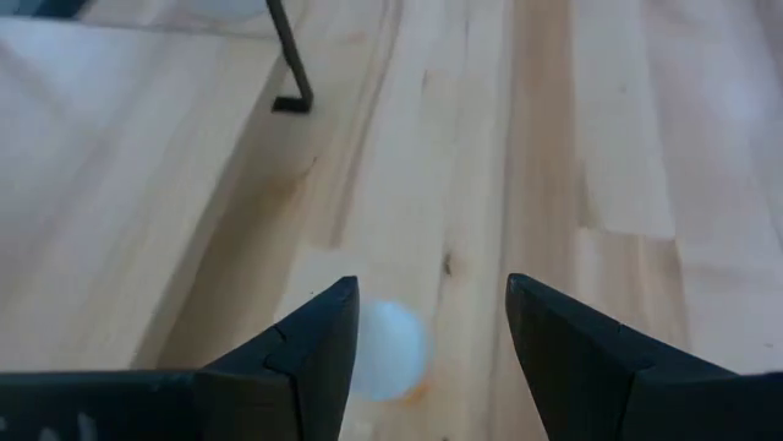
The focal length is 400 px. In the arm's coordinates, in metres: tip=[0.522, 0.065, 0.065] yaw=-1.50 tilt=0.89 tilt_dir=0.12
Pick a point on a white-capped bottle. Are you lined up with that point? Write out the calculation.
White-capped bottle: pixel (390, 349)
Going straight down, the gripper lands at: (430, 352)
Gap right in the picture ~ -0.017 m
Gap up in the picture ~ 0.001 m
Picture right, in the arm's axes = (cos(yaw), sin(yaw)) = (cos(-1.50), sin(-1.50)) = (0.071, -0.997)
Picture up, in the arm's axes = (-sin(yaw), cos(yaw)) = (0.997, 0.071)
Move = gap right * picture right + gap up * picture up = -0.017 * (0.071, -0.997) + 0.001 * (0.997, 0.071) = (0.000, 0.017) m
Goal = tip + move = (0.522, 0.065) + (0.000, 0.017) = (0.522, 0.082) m
Distance to move = sqrt(0.000**2 + 0.017**2) = 0.017 m
Lined up (within 0.02 m)? 0.017 < 0.02, so yes
